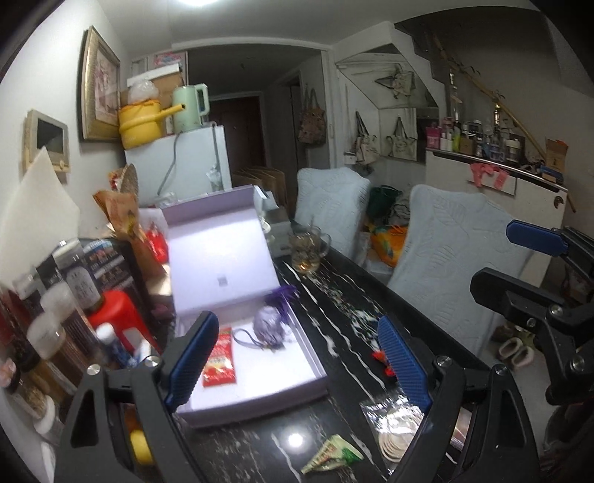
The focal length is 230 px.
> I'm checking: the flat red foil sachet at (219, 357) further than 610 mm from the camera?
No
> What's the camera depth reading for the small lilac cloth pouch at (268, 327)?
It's about 394 mm away.
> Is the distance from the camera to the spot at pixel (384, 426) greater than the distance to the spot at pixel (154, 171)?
No
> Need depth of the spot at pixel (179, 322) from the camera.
390 mm, roughly.
